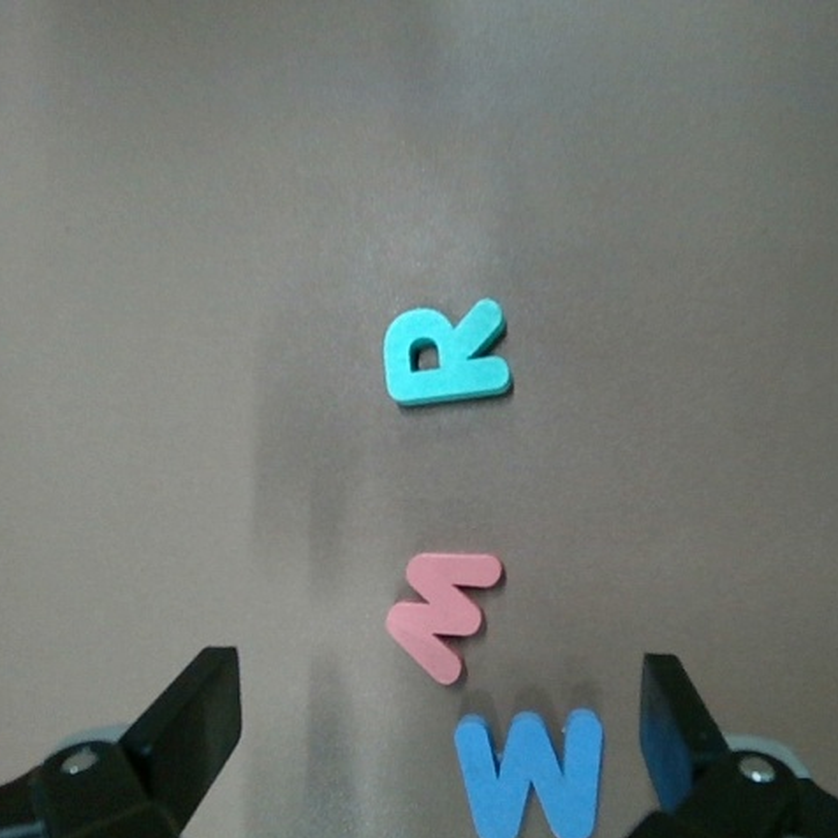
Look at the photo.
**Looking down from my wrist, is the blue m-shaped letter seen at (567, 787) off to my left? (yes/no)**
No.

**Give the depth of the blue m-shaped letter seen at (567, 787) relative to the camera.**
17.6 cm.

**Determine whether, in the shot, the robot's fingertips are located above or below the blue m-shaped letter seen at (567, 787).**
Above.

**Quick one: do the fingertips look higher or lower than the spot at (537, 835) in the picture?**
Higher.

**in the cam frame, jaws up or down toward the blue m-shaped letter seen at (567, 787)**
Down.

